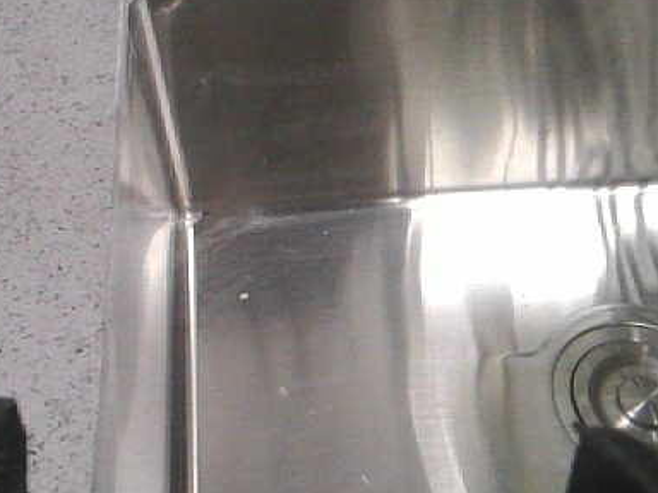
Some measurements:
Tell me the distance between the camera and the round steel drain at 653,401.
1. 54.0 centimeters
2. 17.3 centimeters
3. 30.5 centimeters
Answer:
1
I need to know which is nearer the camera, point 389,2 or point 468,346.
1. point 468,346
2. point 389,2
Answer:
2
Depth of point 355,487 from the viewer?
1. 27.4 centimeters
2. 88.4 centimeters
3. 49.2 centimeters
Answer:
3
